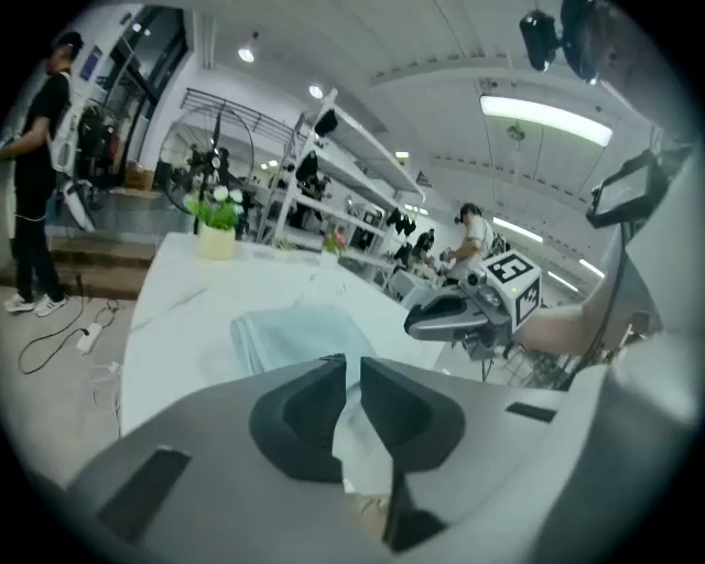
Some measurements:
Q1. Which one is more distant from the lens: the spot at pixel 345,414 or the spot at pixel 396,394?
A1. The spot at pixel 345,414.

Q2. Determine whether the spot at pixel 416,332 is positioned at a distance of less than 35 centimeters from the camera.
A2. Yes.

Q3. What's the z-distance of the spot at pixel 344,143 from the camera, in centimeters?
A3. 172.5 centimeters.

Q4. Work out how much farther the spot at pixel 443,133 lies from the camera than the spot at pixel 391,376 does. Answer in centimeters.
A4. 184.2 centimeters.

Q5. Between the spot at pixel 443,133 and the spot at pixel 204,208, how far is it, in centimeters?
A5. 320.8 centimeters.

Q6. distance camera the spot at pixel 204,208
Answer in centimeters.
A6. 34.5 centimeters.

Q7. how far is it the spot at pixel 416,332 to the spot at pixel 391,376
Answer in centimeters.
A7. 12.9 centimeters.

